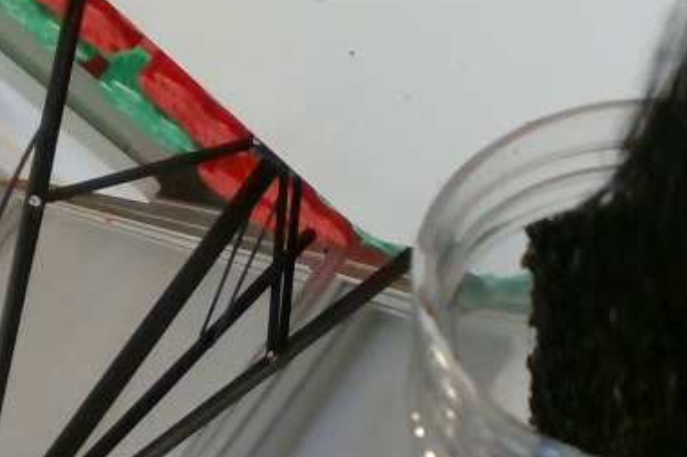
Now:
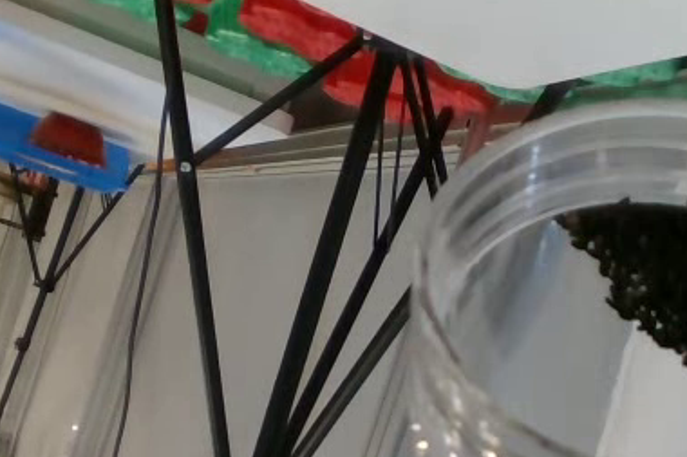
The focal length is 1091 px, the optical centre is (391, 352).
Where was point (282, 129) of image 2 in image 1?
[147, 193]
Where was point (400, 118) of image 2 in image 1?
[265, 223]
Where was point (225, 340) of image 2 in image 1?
[17, 374]
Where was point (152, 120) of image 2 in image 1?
[18, 138]
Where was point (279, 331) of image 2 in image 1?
[77, 383]
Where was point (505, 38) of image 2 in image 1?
[384, 192]
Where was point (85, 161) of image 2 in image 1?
out of view
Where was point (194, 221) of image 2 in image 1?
[25, 257]
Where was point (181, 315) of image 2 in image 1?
out of view
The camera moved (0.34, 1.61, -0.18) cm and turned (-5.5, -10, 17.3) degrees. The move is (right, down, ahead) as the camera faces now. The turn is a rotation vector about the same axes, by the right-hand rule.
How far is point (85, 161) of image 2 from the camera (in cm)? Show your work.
In image 1: out of view, so can't triangulate
Depth by eye ≈ 194.6 cm
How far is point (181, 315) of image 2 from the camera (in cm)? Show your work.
In image 1: out of view, so can't triangulate
Depth by eye ≈ 251.5 cm
